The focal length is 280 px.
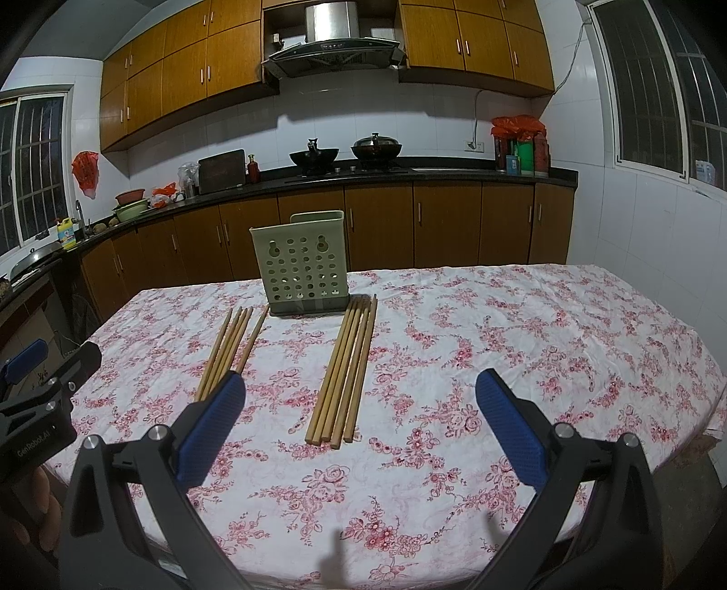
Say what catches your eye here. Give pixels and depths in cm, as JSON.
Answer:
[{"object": "pale green perforated utensil holder", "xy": [301, 263], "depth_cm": 38.7}]

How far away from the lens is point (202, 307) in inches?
18.08

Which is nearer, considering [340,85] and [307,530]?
[307,530]

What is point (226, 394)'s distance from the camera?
9.7 centimetres

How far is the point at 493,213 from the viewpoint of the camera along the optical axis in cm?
147.7

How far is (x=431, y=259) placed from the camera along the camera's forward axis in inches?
63.56

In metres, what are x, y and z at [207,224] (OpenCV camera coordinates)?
(-0.940, -0.435, 1.479)

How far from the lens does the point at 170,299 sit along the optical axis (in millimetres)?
503

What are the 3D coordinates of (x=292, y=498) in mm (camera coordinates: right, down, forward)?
(-53, 157, 170)

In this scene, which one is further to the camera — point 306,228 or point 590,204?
point 590,204

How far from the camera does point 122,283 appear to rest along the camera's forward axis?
4.381ft

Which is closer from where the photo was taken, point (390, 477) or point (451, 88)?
point (390, 477)

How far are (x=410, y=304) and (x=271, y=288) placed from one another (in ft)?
0.707

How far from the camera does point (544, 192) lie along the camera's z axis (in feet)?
4.570

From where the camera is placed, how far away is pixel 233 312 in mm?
438

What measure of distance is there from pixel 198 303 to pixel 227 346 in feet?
0.624

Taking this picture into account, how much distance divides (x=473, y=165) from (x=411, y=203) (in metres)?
0.841

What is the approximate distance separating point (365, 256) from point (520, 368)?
137.2cm
